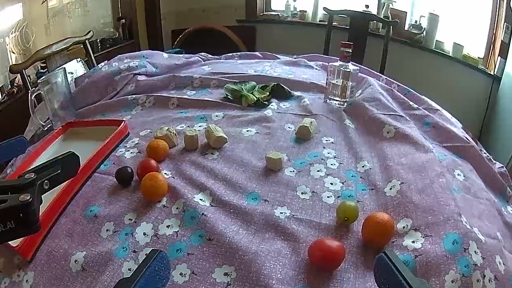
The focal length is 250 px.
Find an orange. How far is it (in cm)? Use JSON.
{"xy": [378, 227], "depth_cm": 22.2}
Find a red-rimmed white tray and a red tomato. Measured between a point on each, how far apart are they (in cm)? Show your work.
Red-rimmed white tray: pixel (92, 141), depth ~ 38.6 cm
Red tomato: pixel (327, 252), depth ~ 20.6 cm
Offset in the image plane ~ 42.3 cm
Depth offset = 38.6 - 20.6 = 18.0 cm
Straight-line distance = sqrt(offset in the image plane**2 + depth offset**2) = sqrt(42.3**2 + 18.0**2) = 46.0 cm
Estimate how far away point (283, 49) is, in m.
1.557
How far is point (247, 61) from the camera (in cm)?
77.7
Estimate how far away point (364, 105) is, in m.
0.432
